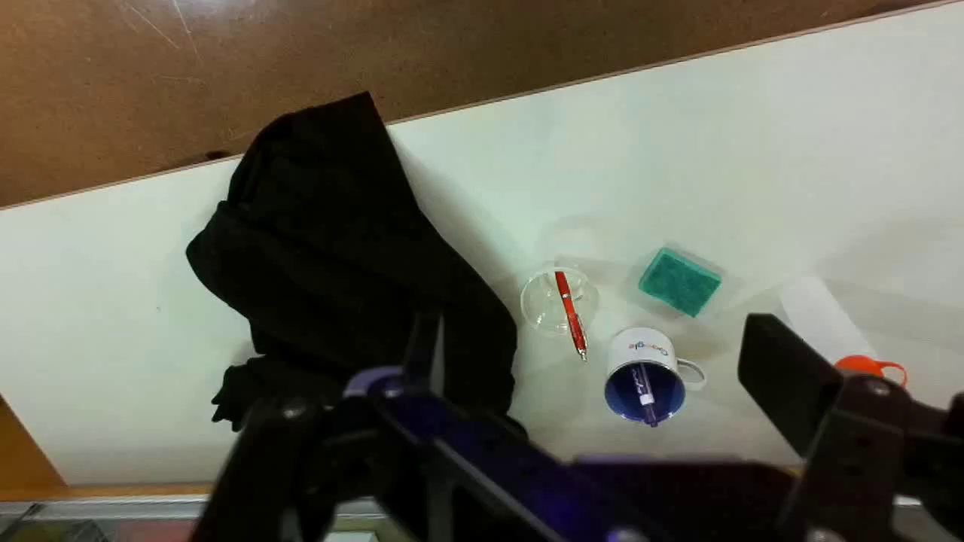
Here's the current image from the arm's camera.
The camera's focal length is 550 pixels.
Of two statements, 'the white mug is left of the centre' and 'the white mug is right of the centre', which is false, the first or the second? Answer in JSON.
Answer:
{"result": "the first"}
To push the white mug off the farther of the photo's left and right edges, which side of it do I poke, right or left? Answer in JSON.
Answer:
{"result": "right"}
